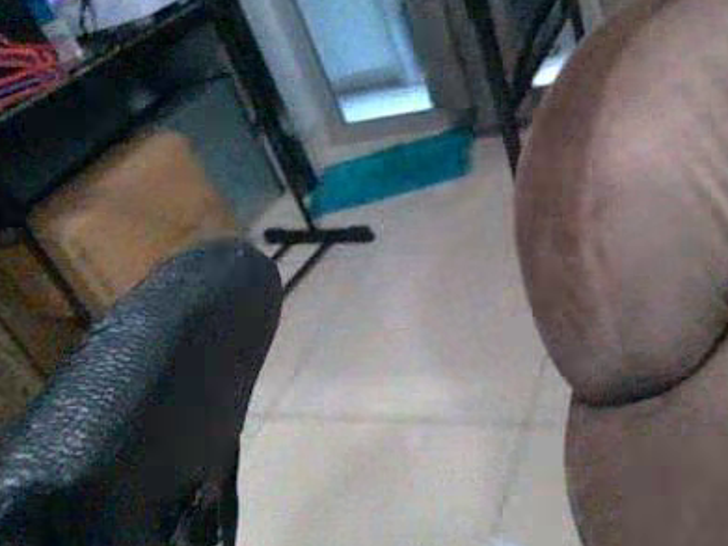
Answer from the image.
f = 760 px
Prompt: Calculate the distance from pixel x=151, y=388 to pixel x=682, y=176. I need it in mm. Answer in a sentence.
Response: The estimated distance from pixel x=682, y=176 to pixel x=151, y=388 is 717 mm.

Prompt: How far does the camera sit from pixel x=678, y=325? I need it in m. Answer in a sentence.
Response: Seen from the camera, pixel x=678, y=325 lies at a depth of 0.704 m.

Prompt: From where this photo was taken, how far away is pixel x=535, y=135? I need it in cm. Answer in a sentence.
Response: The z-distance from the camera to pixel x=535, y=135 is 73.2 cm.

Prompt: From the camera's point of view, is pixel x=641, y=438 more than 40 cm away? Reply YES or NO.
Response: YES

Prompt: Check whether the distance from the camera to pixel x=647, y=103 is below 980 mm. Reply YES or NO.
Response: YES

